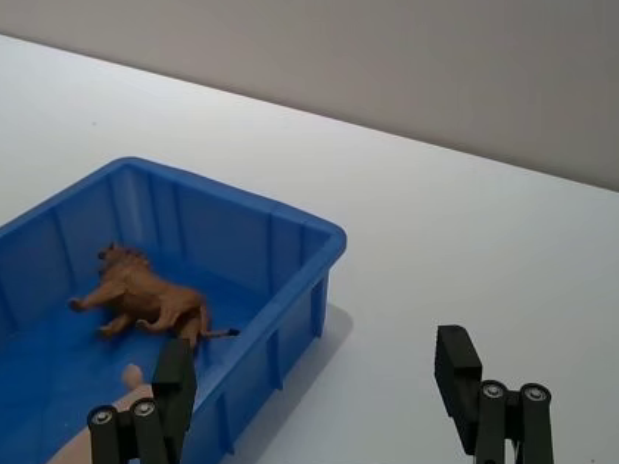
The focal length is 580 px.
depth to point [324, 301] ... 0.349 meters.
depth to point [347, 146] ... 0.567 meters.
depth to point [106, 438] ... 0.138 meters.
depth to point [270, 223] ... 0.357 meters.
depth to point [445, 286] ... 0.410 meters.
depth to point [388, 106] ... 0.588 meters.
